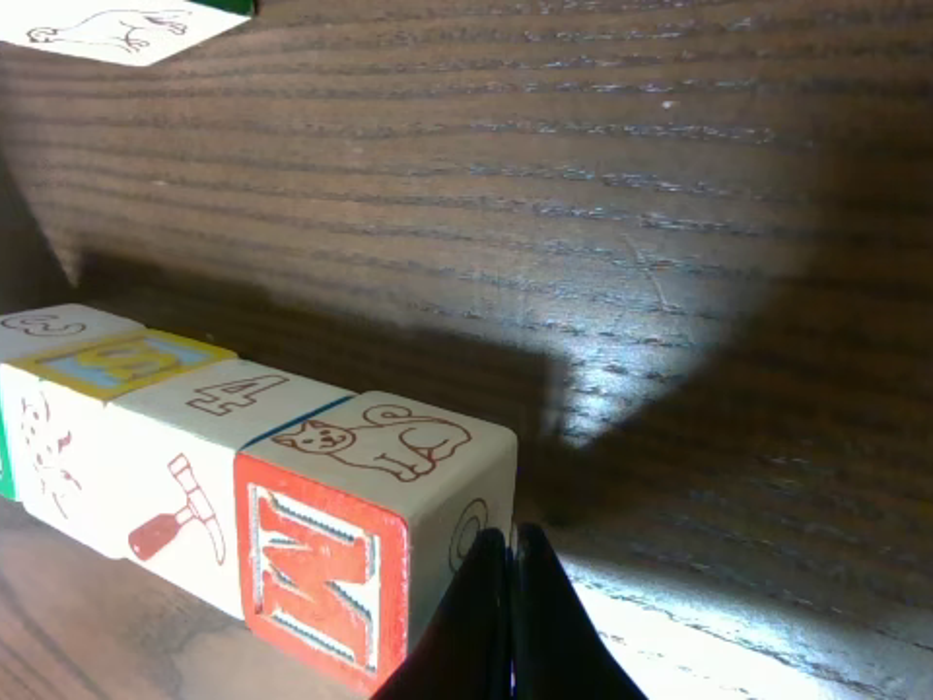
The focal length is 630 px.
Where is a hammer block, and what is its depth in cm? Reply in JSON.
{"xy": [179, 424], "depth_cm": 8.9}
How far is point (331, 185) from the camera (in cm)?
10.5
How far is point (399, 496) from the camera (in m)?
0.078
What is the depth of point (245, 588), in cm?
8.8
